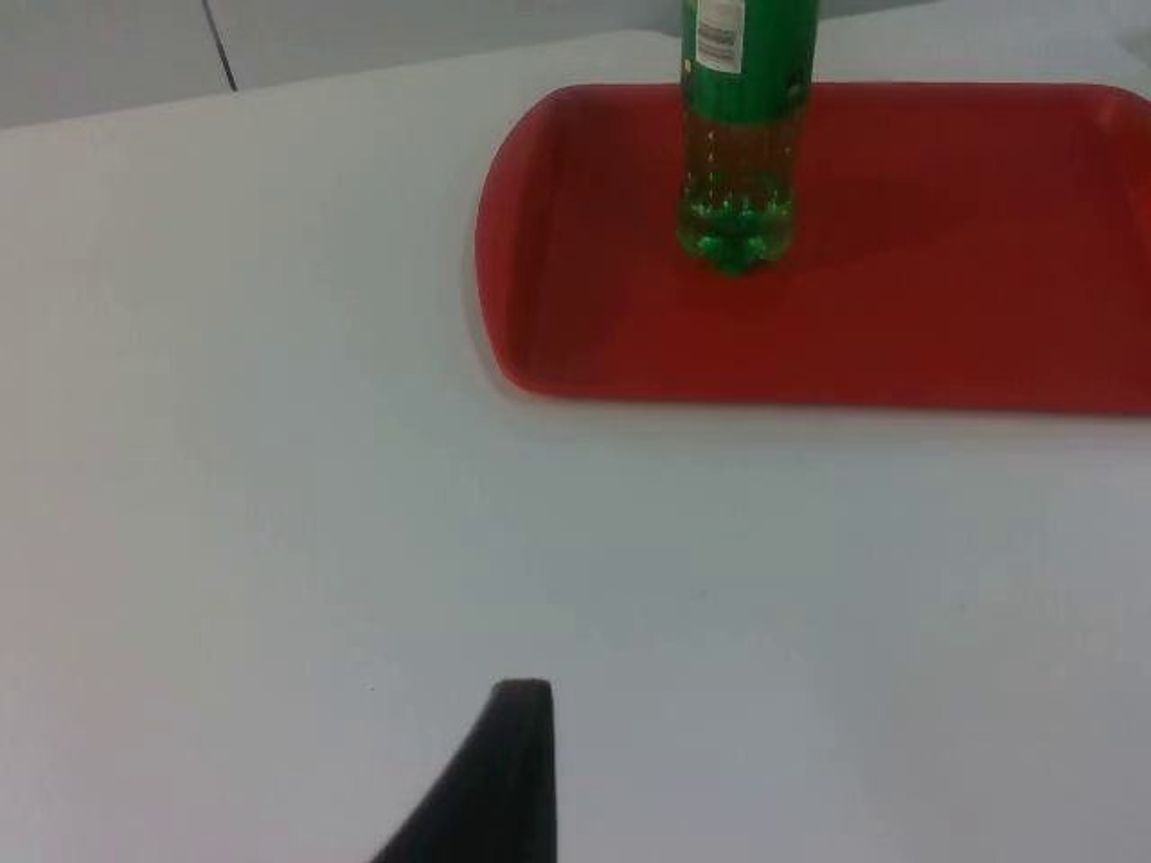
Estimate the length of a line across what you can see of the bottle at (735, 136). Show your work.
Physical span ≈ 5.4 cm
Edges: (685, 135), (799, 138)
Apparent span = √((799 − 685)² + (138 − 135)²) = 114 px
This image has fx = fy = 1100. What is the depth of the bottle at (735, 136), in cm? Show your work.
Distance from the camera = focal length × physical span / apparent span = 1100 × 5.4 / 114 = 52.1 cm
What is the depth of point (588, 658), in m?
0.441
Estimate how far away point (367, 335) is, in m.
0.565
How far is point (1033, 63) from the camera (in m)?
0.694
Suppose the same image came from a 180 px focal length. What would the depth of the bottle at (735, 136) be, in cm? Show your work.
Distance from the camera = focal length × physical span / apparent span = 180 × 5.4 / 114 = 8.5 cm
